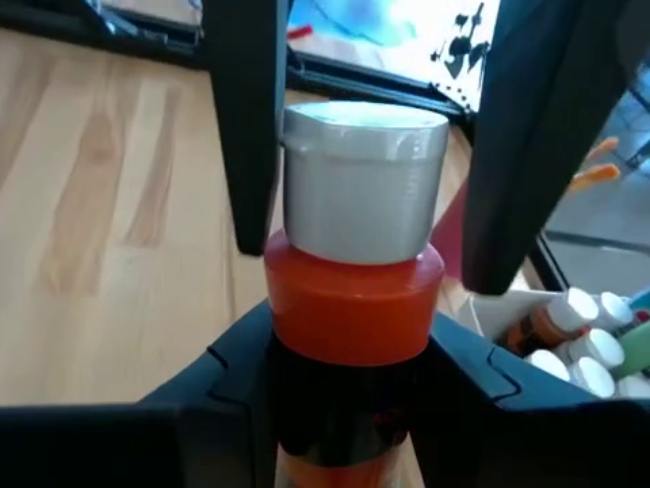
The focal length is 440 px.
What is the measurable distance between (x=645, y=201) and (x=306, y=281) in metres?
3.28

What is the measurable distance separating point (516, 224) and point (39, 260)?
13.67 inches

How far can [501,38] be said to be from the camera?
0.09 metres

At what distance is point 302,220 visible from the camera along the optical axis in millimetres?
71

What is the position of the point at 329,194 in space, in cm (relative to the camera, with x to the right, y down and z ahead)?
(0.1, -0.7, 6.6)

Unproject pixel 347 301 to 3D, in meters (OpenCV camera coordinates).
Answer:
(0.003, 0.009, 0.069)

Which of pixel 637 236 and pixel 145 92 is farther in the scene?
pixel 637 236

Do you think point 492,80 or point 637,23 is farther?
point 492,80

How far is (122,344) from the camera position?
0.30m

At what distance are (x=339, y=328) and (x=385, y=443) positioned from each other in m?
0.03

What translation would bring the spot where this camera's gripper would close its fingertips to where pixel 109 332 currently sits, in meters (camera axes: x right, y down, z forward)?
(-0.158, 0.045, 0.194)

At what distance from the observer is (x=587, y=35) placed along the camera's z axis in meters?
0.06

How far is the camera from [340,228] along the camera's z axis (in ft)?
0.22

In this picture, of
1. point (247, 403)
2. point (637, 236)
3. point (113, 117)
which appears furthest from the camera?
point (637, 236)

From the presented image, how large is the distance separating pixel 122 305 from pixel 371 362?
0.29m

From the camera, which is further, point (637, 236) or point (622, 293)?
point (637, 236)

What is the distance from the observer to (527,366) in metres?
0.07

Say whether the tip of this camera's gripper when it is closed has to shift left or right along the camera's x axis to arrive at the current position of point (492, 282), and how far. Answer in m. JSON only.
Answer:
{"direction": "right", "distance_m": 0.022}

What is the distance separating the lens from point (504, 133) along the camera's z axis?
0.08 meters

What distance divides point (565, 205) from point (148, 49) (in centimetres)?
237.2

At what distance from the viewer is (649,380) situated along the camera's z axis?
0.31 m

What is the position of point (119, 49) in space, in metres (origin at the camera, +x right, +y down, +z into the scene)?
(-0.242, -0.229, 0.505)

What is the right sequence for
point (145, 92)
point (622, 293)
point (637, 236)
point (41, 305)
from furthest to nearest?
point (637, 236) → point (622, 293) → point (145, 92) → point (41, 305)

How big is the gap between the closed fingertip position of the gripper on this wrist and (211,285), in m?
0.27

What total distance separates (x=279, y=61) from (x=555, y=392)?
63 mm

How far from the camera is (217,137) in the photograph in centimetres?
47.4

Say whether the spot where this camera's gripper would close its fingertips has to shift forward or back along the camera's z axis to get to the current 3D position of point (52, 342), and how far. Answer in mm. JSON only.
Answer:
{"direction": "forward", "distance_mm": 177}
